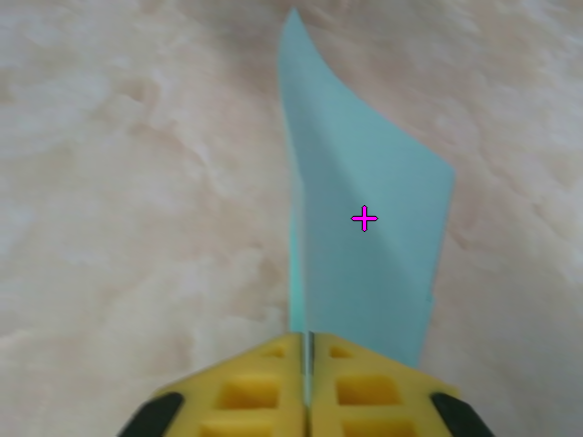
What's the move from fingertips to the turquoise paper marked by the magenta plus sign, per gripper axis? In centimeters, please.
right: 2.2, up: 0.7 and forward: 6.1
